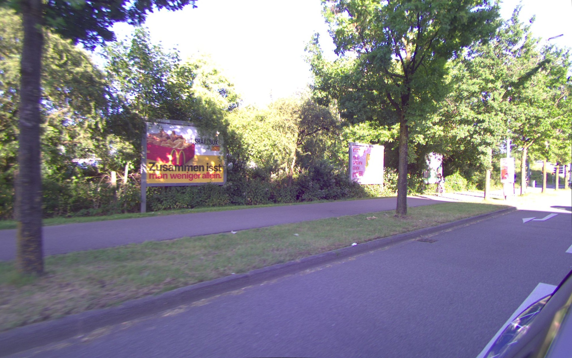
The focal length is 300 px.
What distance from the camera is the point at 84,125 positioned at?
9596 millimetres

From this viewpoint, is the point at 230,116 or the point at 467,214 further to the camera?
the point at 230,116

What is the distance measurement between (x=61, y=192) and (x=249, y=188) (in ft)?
25.1

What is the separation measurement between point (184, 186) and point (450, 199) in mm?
15302

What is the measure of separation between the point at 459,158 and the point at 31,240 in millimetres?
43252

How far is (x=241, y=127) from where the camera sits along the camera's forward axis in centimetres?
1407

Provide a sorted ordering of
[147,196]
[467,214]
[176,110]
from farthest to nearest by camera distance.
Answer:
[176,110] > [147,196] > [467,214]

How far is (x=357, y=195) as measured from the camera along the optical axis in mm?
18248

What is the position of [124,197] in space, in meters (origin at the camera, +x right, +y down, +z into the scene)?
(-6.50, 0.85, 12.18)

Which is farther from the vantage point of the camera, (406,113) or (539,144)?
(539,144)

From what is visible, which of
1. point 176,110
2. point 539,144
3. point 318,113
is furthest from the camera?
point 539,144

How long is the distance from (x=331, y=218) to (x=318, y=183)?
8.24 m

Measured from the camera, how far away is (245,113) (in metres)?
13.8

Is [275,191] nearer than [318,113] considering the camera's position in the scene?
No

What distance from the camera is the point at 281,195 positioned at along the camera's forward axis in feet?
53.2

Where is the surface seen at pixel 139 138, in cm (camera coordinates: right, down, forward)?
(-578, -144, 1198)

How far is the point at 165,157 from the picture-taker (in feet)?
42.7

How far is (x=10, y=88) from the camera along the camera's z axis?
29.6 feet

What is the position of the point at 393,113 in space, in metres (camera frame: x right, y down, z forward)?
(3.83, -2.05, 10.18)

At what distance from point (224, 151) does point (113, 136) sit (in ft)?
15.7

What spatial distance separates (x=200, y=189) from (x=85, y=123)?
511cm

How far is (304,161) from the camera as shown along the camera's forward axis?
58.3 ft

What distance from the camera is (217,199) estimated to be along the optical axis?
14.0 meters
